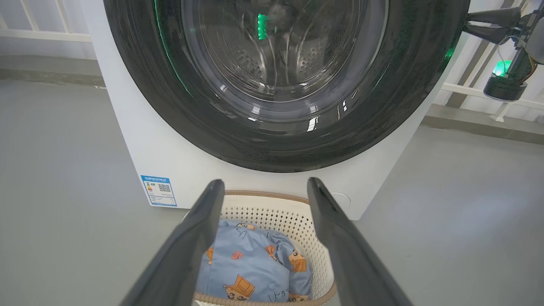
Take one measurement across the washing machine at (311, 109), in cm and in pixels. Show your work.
Actual span ≈ 57.5 cm
Edges: (114, 109), (427, 109)
Span in pixels = 427 − 114 = 313 px
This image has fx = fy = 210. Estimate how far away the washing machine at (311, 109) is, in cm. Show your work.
Depth = focal length × actual span / span in pixels = 210 × 57.5 / 313 = 38.6 cm
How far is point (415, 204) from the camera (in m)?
0.700
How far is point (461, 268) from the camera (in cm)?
52.9
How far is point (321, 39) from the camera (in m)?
0.348
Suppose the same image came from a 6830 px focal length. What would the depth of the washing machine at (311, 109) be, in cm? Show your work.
Depth = focal length × actual span / span in pixels = 6830 × 57.5 / 313 = 1254.7 cm
